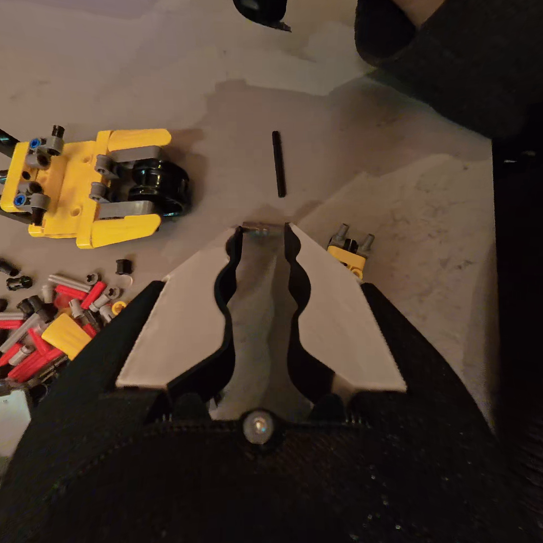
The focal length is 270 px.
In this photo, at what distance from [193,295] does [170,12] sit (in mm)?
231

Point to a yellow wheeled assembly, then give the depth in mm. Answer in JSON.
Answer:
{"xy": [81, 187], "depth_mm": 142}

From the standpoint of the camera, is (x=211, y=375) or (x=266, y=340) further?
(x=266, y=340)

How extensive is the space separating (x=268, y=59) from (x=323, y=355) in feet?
0.700

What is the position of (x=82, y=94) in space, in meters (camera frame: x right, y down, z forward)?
(-0.127, -0.119, 0.170)

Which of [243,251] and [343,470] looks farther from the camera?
[243,251]

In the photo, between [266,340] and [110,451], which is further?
[266,340]

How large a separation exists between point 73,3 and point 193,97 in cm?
11.9

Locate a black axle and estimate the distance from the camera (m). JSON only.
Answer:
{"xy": [279, 163], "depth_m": 0.171}

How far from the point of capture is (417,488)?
4.7 cm

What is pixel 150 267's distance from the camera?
155mm

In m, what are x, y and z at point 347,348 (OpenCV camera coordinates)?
(0.020, 0.020, 0.075)

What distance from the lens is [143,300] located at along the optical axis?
0.280 feet

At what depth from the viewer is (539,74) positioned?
145 mm

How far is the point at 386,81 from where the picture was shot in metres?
0.196

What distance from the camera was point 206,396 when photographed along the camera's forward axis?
7.3 cm

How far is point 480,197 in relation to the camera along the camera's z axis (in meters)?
0.185

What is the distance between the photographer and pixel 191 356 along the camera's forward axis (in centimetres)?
7.0

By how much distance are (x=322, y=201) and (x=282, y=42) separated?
0.431 ft
